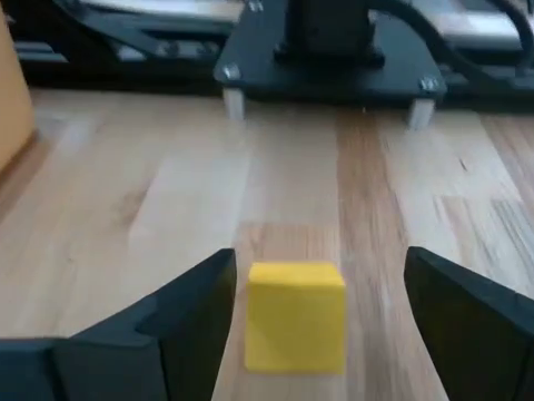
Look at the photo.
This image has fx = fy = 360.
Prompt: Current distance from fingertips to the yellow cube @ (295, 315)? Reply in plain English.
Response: Straight-line range from the fingertips to the yellow cube @ (295, 315): 1.7 centimeters.

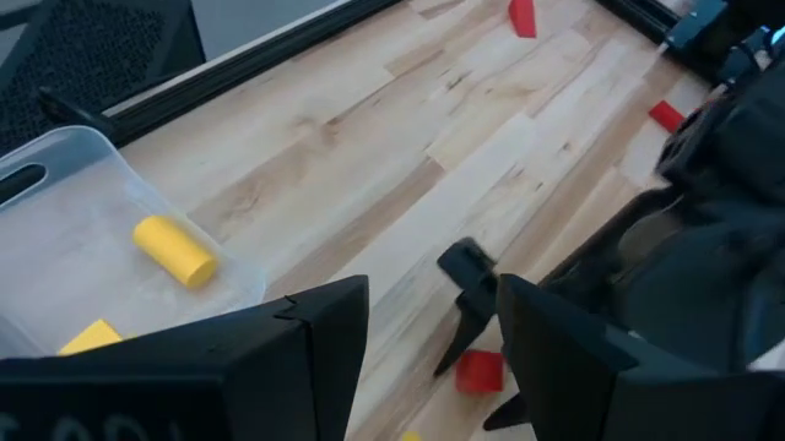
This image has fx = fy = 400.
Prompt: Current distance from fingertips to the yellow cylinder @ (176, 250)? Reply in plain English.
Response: Straight-line range from the fingertips to the yellow cylinder @ (176, 250): 27.0 centimeters.

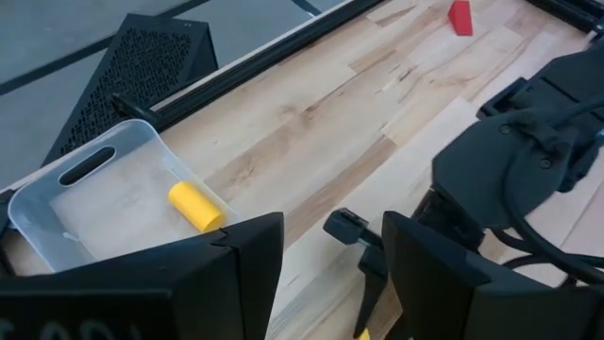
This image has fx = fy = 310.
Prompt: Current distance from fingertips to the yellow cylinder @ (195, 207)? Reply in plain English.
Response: Straight-line range from the fingertips to the yellow cylinder @ (195, 207): 25.4 centimeters.

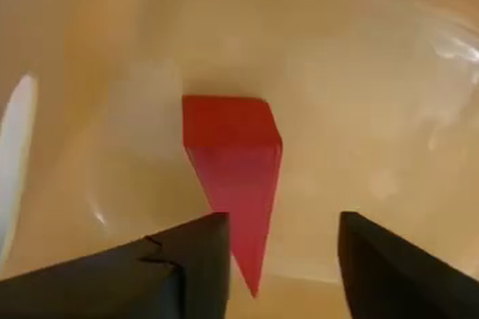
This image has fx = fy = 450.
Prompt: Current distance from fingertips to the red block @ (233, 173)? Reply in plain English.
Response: Straight-line range from the fingertips to the red block @ (233, 173): 2.1 centimeters.

